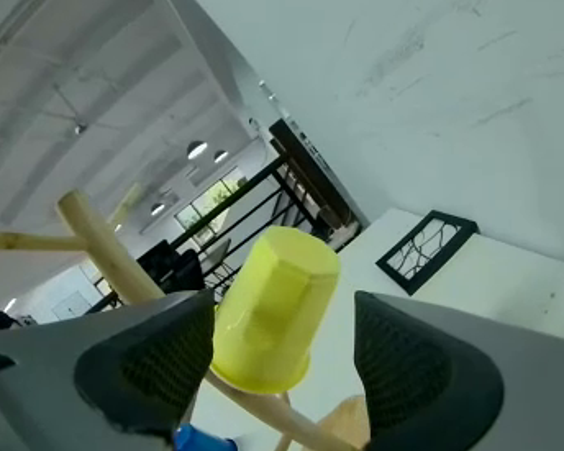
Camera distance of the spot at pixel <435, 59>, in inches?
Roughly 7.4 inches.
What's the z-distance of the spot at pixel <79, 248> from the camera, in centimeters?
Roughly 12.0 centimeters.
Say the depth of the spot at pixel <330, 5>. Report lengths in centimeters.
Roughly 24.2 centimeters.
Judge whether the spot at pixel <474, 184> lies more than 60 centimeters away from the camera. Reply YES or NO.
NO.
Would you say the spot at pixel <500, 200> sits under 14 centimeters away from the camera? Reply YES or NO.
NO.
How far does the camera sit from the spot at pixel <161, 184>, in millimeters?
Roughly 4565 millimeters.
